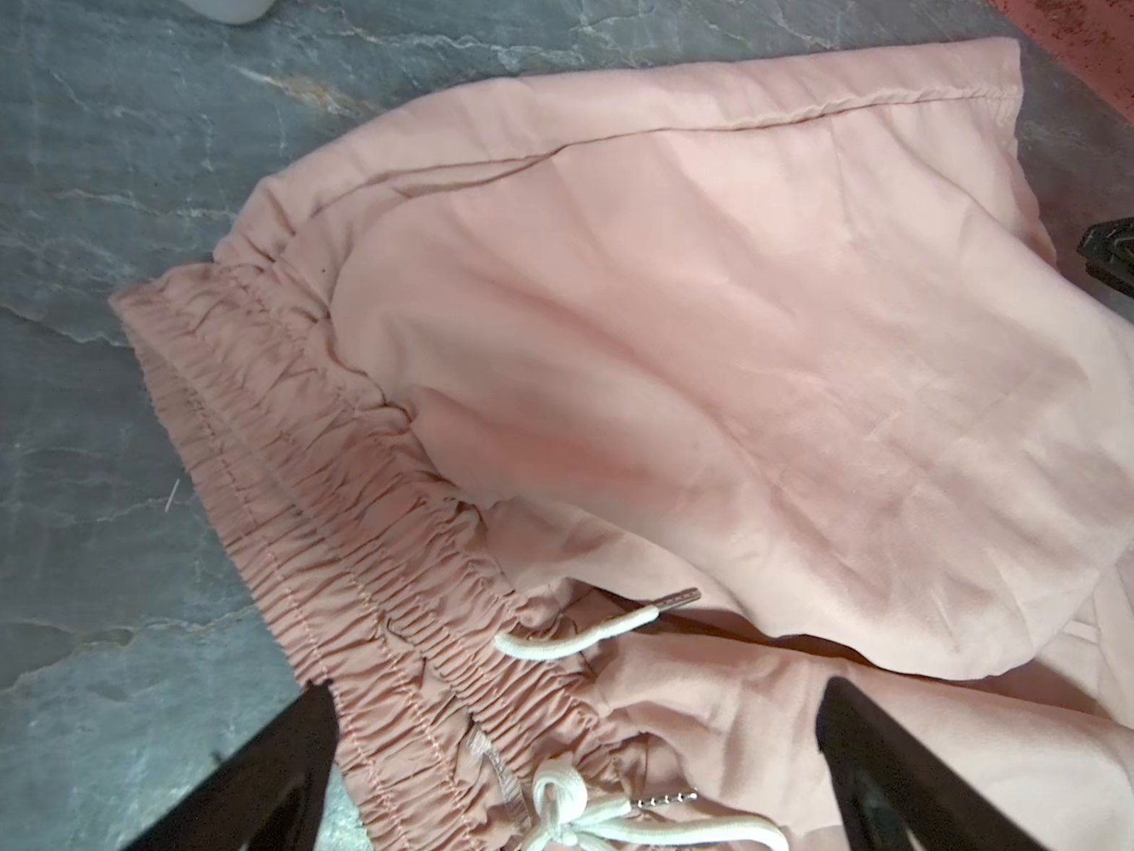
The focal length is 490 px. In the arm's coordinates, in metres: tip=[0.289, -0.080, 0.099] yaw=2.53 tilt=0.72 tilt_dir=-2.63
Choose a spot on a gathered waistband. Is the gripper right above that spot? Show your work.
Gathered waistband: at (310, 480)
Where the gripper would land: (499, 640)
Offset right in the picture ≈ -0.057 m
Offset up in the picture ≈ 0.047 m
Picture right, in the arm's axes = (cos(yaw), sin(yaw)) = (cos(2.53), sin(2.53)) = (-0.819, 0.574)
Picture up, in the arm's axes = (-sin(yaw), cos(yaw)) = (-0.574, -0.819)
Move = offset right × picture right + offset up × picture up = -0.057 × (-0.819, 0.574) + 0.047 × (-0.574, -0.819) = (0.020, -0.071) m
Goal = tip + move = (0.289, -0.080) + (0.020, -0.071) = (0.309, -0.151) m
Length of the move = √(0.020² + (-0.071)²) = 0.074 m
Lined up (within 0.02 m)? 0.074 ≥ 0.02, so no
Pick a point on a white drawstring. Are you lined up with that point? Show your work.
White drawstring: at (566, 819)
Where the gripper would land: (499, 640)
Offset right in the picture ≈ 0.019 m
Offset up in the picture ≈ -0.046 m
Picture right, in the arm's axes = (cos(yaw), sin(yaw)) = (cos(2.53), sin(2.53)) = (-0.819, 0.574)
Picture up, in the arm's axes = (-sin(yaw), cos(yaw)) = (-0.574, -0.819)
Move = offset right × picture right + offset up × picture up = 0.019 × (-0.819, 0.574) + (-0.046) × (-0.574, -0.819) = (0.011, 0.049) m
Goal = tip + move = (0.289, -0.080) + (0.011, 0.049) = (0.300, -0.031) m
Length of the move = √(0.011² + 0.049²) = 0.050 m
Lined up (within 0.02 m)? 0.050 ≥ 0.02, so no
